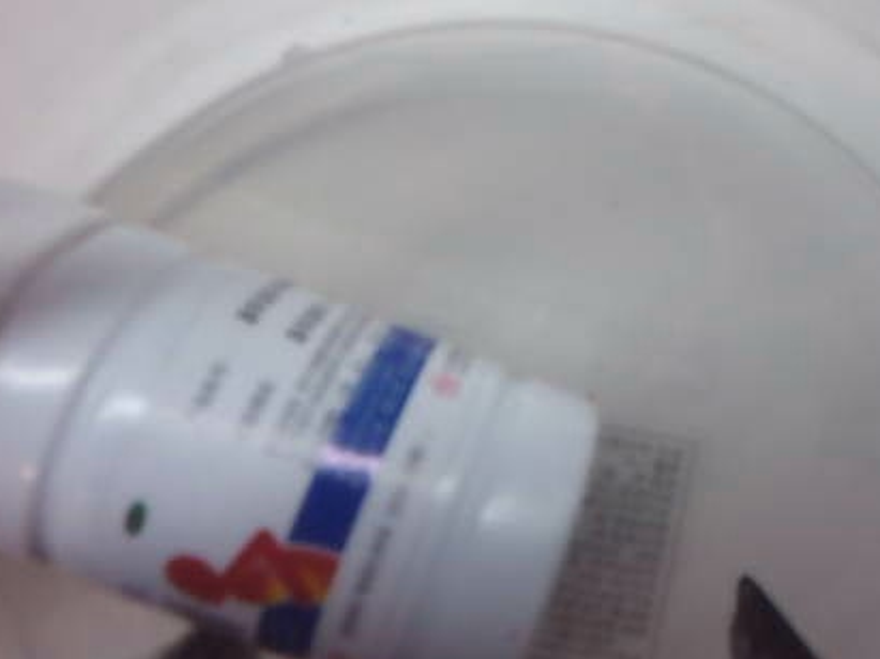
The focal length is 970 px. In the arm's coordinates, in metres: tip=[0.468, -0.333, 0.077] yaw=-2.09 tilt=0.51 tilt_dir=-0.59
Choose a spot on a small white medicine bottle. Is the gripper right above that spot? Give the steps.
Small white medicine bottle: pixel (249, 471)
Going straight down, the gripper lands at: (490, 626)
Error right in the picture: about -0.019 m
Error up in the picture: about 0.018 m
Picture right, in the arm's axes = (cos(yaw), sin(yaw)) = (cos(-2.09), sin(-2.09)) = (-0.496, -0.868)
Picture up, in the arm's axes = (-sin(yaw), cos(yaw)) = (0.868, -0.496)
Move = error right * picture right + error up * picture up = -0.019 * (-0.496, -0.868) + 0.018 * (0.868, -0.496) = (0.025, 0.008) m
New position = tip + move = (0.468, -0.333) + (0.025, 0.008) = (0.493, -0.325) m
Distance to move = sqrt(0.025^2 + 0.008^2) = 0.026 m
Lined up (within 0.02 m)? 0.026 >= 0.02, so no
